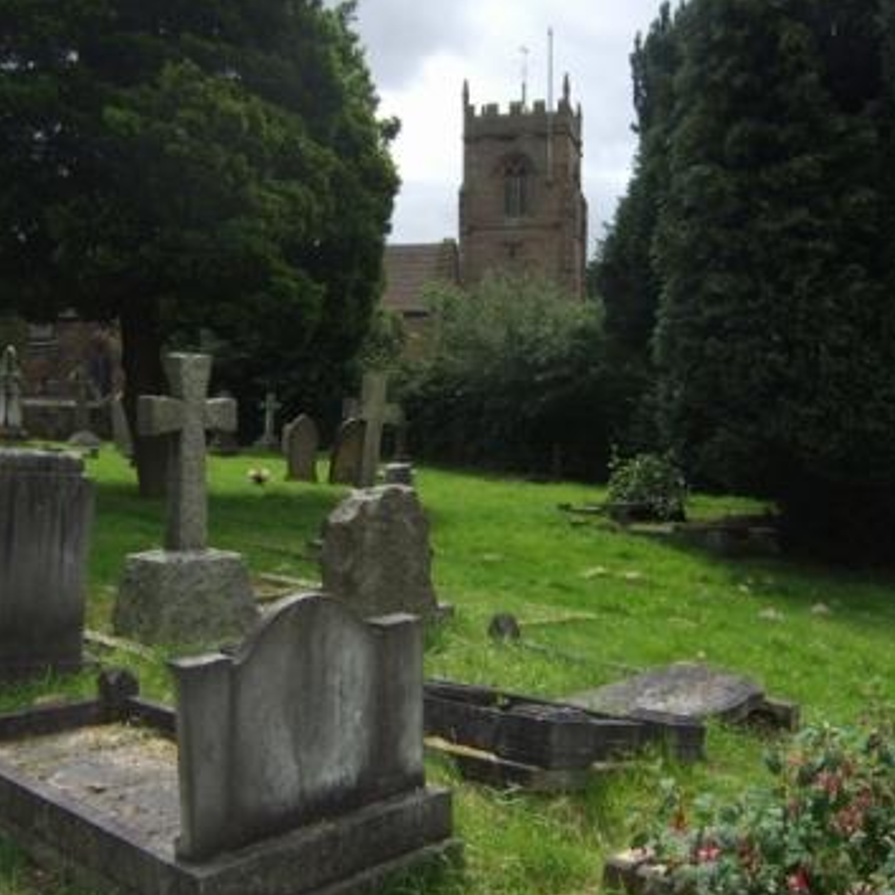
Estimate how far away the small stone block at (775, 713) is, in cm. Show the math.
Opposite edges: (745, 714), (800, 714)
Real size ≈ 33.1 cm
Size in the image = 800 - 745 = 55 px
Focal length ≈ 1170 px
Depth = focal length × real size / size in the image = 1170 × 33.1 / 55 = 704.1 cm
